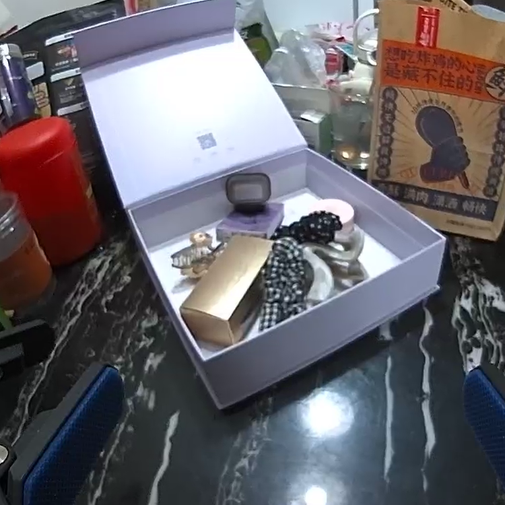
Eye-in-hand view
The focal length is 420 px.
1. Is the width of the gold box @ [221, 301] too great for fingers that open to 7 centimeters?
No
2. For reaching the red canister @ [38, 161], does the gold box @ [221, 301] go up or down in the picture?
up
3. If the lilac box @ [184, 104] marks the destination, how far should the gold box @ [221, 301] travel left/right, up/down and forward/back as the camera sees it? Give it in cm.
left: 7.4, then up: 21.1, then forward: 14.5
4. which way would the red canister @ [38, 161] have to go, left or right, to be in the middle of the frame horizontally?
right
